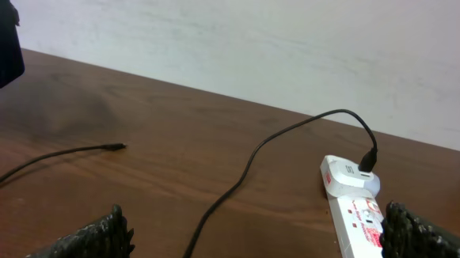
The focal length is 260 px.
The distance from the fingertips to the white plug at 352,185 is 279 mm.
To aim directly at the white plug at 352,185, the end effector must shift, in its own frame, down.
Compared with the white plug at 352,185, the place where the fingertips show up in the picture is lower.
